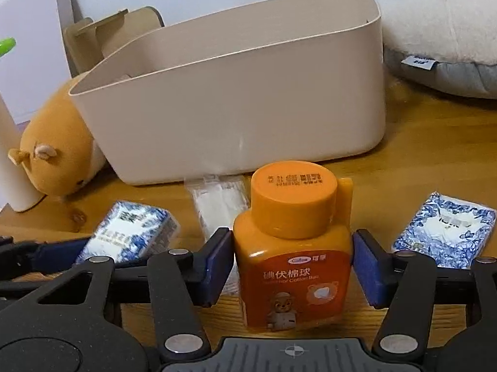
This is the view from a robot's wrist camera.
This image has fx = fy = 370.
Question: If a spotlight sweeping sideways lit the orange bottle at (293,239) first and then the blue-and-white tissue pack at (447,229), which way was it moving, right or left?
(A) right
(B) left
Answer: (A)

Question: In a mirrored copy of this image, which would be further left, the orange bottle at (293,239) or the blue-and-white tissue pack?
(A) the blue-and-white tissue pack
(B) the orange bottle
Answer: (A)

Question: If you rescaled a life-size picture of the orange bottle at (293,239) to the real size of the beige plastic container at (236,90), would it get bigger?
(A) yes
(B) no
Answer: (A)

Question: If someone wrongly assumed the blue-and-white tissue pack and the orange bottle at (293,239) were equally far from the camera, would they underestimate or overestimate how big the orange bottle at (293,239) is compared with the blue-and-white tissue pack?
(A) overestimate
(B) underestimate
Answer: (A)

